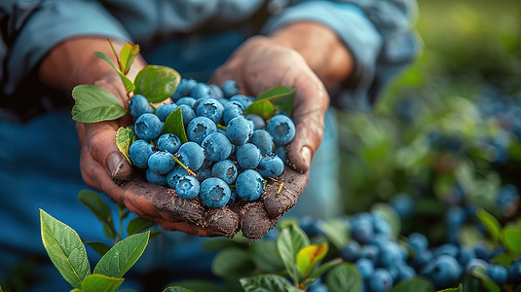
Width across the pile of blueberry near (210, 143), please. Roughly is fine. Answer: 10cm
